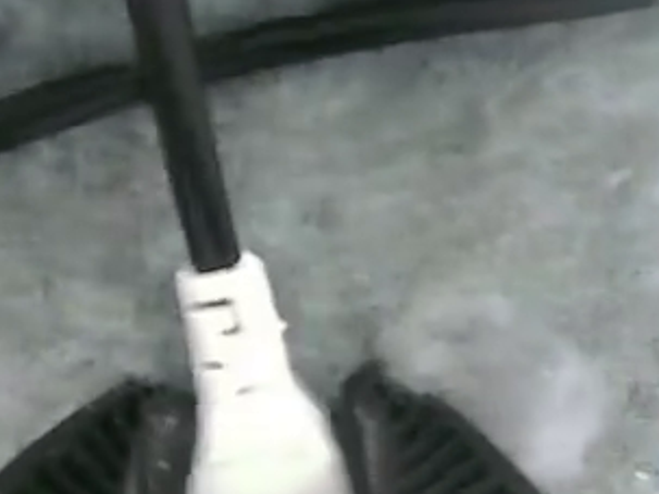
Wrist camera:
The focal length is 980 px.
What's the spatial distance between the white two-prong plug seen at (255, 471) and point (14, 299)?
Answer: 32 millimetres.
Does point (562, 482) fall at a range of less than 300 millimetres from the camera? Return a boolean.
Answer: True
Is the white two-prong plug seen at (255, 471) at less than 230 millimetres from the camera? Return a boolean.
Answer: True
Camera-to-point (14, 299) range?
Answer: 104 millimetres.
Which of the two, point (175, 31) or point (72, 412), is further from the camera?
Answer: Point (72, 412).
camera to point (166, 403) distance pls
Answer: 111 millimetres.
What depth would a depth sensor at the camera report for point (399, 173)?
Answer: 106 millimetres.
What's the straight distance from point (562, 482) over to point (399, 173)?
Answer: 47 millimetres.
